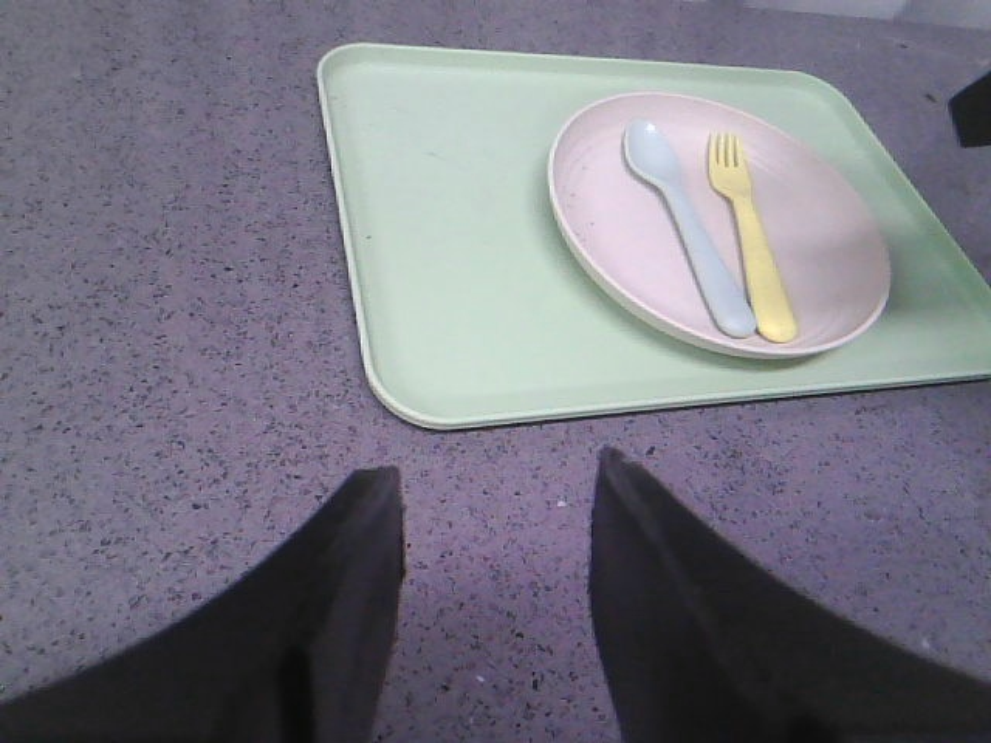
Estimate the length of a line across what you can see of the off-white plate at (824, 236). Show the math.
Actual span ≈ 19.3 cm
Opposite edges: (551, 152), (882, 303)
Span in the image = sqrt((882 - 551)^2 + (303 - 152)^2) = 364 px
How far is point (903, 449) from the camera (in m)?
0.383
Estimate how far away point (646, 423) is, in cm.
35.7
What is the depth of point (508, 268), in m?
0.394
